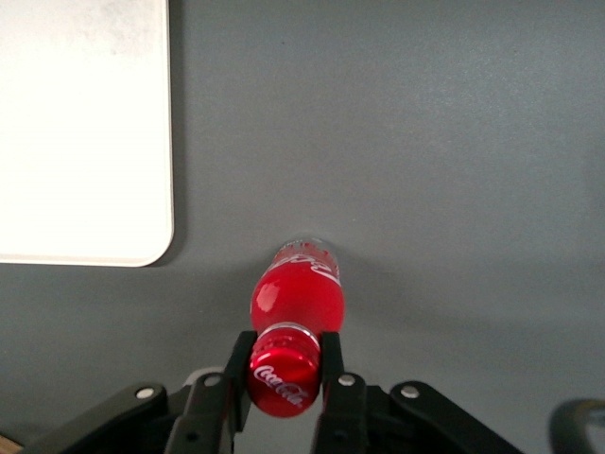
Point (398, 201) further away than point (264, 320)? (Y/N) Y
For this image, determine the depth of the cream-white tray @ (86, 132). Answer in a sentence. Along the camera's viewing axis, the cream-white tray @ (86, 132) is 11.9 inches out.
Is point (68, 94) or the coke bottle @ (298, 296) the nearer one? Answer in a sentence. Of the coke bottle @ (298, 296) and point (68, 94), the one nearer the lens is the coke bottle @ (298, 296).
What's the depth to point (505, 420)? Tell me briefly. The depth at point (505, 420) is 12.5 inches.
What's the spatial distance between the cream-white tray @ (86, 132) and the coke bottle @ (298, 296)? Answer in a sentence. The cream-white tray @ (86, 132) and the coke bottle @ (298, 296) sit about 9.7 inches from each other.
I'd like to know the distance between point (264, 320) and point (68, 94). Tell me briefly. The Euclidean distance from point (264, 320) to point (68, 94) measures 10.5 inches.
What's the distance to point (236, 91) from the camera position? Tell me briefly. Point (236, 91) lies at roughly 11.6 inches from the camera.
